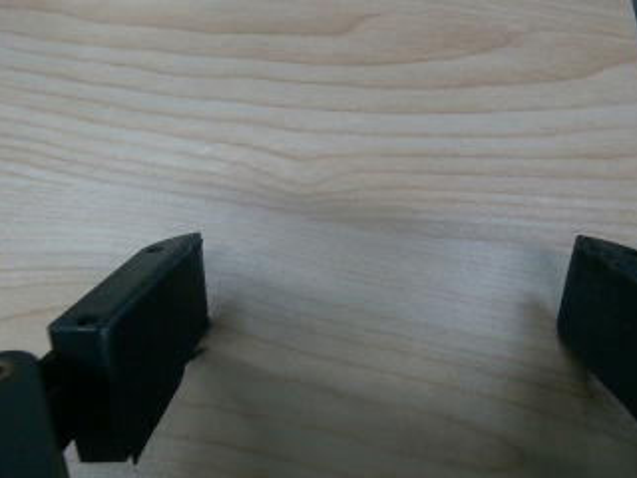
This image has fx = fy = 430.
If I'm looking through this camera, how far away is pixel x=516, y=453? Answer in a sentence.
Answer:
Relative to the camera, pixel x=516, y=453 sits at a depth of 3.5 inches.
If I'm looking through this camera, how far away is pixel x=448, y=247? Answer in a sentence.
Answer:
Relative to the camera, pixel x=448, y=247 sits at a depth of 4.4 inches.
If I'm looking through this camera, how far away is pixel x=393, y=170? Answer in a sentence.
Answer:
Relative to the camera, pixel x=393, y=170 sits at a depth of 4.8 inches.
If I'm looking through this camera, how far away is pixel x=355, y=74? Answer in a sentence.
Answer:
Relative to the camera, pixel x=355, y=74 sits at a depth of 5.5 inches.
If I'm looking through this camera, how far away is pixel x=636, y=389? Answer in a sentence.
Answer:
Relative to the camera, pixel x=636, y=389 sits at a depth of 2.7 inches.
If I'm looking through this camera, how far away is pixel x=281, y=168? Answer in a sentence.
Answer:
Relative to the camera, pixel x=281, y=168 sits at a depth of 4.9 inches.
